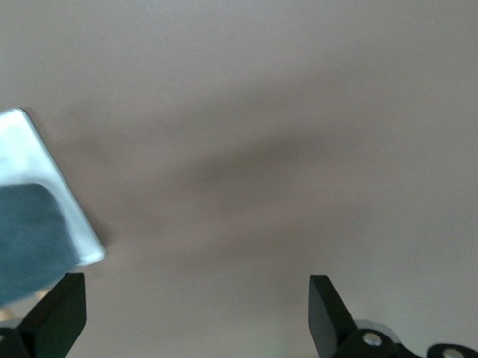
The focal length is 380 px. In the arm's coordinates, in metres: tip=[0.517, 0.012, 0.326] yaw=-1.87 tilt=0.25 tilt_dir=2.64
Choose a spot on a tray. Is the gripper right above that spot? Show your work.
Tray: pixel (9, 156)
Where the gripper would land: (227, 101)
Offset right in the image ≈ -0.295 m
Offset up in the image ≈ -0.070 m
Image right, in the arm's axes = (cos(yaw), sin(yaw)) = (cos(-1.87), sin(-1.87)) = (-0.295, -0.956)
Image up, in the arm's axes = (-sin(yaw), cos(yaw)) = (0.956, -0.295)
Move = offset right × image right + offset up × image up = -0.295 × (-0.295, -0.956) + (-0.070) × (0.956, -0.295) = (0.020, 0.303) m
Goal = tip + move = (0.517, 0.012) + (0.020, 0.303) = (0.537, 0.315) m
Length of the move = √(0.020² + 0.303²) = 0.304 m
Lined up (within 0.02 m)? 0.304 ≥ 0.02, so no
